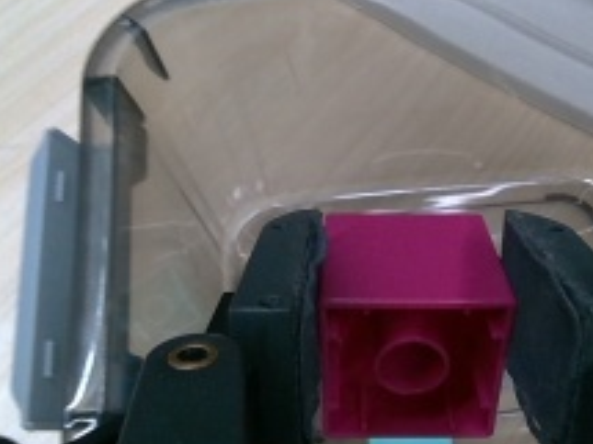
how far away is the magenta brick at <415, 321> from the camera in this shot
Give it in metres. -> Around 0.090m.
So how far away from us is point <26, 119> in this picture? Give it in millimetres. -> 333mm from the camera.
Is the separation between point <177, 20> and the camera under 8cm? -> no
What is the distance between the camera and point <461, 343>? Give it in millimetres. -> Looks like 92mm.
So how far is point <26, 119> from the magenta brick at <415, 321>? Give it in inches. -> Roughly 11.7in.
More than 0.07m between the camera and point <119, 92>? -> yes
